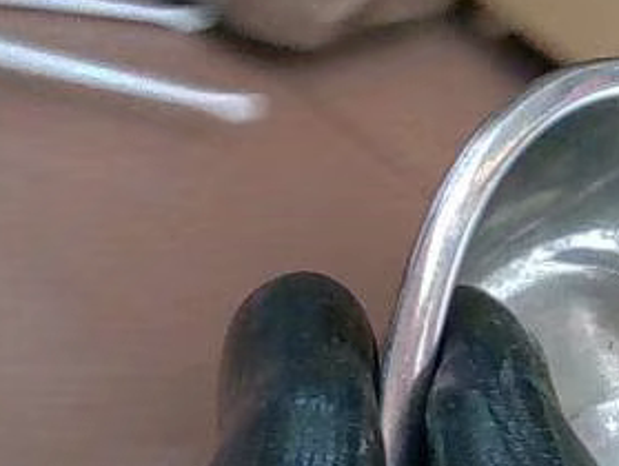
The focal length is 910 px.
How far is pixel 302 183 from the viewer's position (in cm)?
23.3

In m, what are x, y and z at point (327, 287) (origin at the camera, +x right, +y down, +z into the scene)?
(0.002, 0.006, 0.090)

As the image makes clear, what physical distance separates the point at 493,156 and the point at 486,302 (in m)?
0.019

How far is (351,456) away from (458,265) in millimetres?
29

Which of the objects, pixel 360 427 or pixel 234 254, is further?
pixel 234 254

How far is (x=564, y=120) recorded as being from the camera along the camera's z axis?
11.8 centimetres

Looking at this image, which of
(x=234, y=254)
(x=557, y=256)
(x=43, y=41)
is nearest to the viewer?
(x=557, y=256)

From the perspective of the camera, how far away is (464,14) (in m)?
0.335

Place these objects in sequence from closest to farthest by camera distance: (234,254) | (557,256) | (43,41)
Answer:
(557,256), (234,254), (43,41)

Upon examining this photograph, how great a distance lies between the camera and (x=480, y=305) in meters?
0.087

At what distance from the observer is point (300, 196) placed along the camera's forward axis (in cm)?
22.8

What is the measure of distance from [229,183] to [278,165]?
1.9 cm

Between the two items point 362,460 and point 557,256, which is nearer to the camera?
point 362,460

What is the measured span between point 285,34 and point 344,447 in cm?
20.1

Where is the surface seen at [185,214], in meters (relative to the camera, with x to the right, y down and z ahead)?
(-0.028, -0.004, 0.204)

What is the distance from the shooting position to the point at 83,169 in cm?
20.1

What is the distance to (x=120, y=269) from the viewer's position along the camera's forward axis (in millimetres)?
184

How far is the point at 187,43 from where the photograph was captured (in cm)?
25.6

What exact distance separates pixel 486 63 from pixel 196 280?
18.3 centimetres

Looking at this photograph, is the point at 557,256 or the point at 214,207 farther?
the point at 214,207

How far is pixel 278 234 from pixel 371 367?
0.134 m

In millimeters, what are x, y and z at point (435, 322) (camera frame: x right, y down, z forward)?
(12, 9, 84)

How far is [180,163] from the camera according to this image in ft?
0.714
